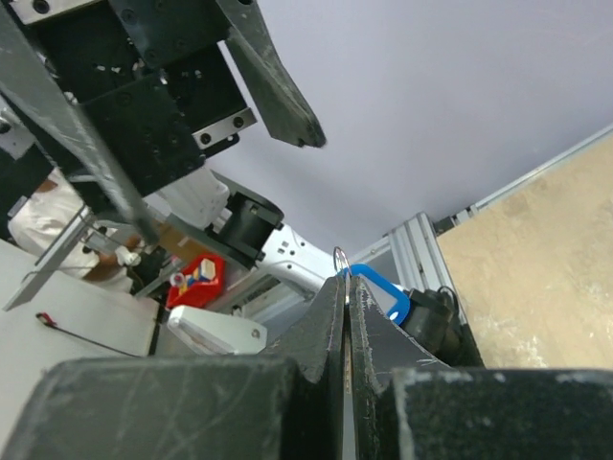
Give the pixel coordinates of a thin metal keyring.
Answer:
[341, 259]

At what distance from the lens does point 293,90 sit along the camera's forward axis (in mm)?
166

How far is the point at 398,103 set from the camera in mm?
668

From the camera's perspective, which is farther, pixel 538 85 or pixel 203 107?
pixel 538 85

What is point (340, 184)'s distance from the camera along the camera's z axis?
2.545 feet

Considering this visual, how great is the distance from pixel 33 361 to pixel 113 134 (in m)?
2.71

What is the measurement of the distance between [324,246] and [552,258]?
446mm

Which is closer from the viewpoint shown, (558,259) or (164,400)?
(164,400)

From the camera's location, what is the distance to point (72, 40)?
0.653 feet

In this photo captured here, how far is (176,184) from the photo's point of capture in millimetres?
463

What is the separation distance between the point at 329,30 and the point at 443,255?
413mm

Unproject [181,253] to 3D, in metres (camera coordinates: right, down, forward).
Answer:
(-0.377, 0.072, 1.317)

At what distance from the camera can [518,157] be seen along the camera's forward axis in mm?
722

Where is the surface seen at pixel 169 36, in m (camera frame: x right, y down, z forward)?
(-0.064, -0.091, 0.204)

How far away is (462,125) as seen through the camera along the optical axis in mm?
687

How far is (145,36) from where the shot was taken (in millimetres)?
201

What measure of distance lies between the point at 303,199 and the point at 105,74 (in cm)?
60.5
